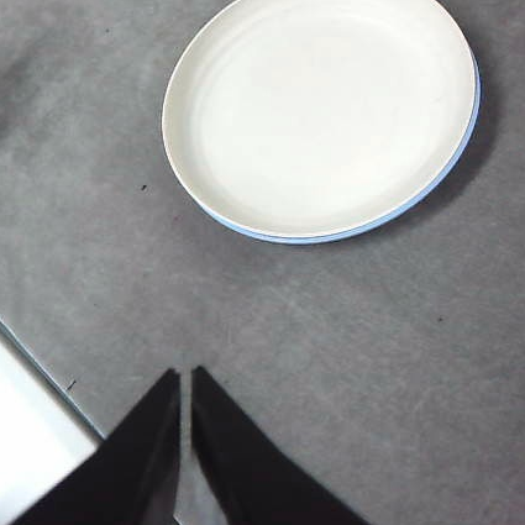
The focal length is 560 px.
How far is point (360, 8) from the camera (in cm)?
39.7
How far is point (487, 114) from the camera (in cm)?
35.0
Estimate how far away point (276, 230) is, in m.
0.356
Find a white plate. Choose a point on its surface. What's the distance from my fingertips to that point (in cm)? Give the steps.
Where the fingertips would meet: at (187, 386), depth ≈ 12.3 cm
White plate: at (321, 94), depth ≈ 39.3 cm
Ahead = object depth - fingertip depth = 39.3 - 12.3 = 27.0 cm
Right of the fingertips ≈ 9.7 cm
Down from the fingertips ≈ -14.1 cm
Distance = √(ahead² + right² + down²) = √(27.0² + 9.7² + (-14.1)²) = 32.0 cm
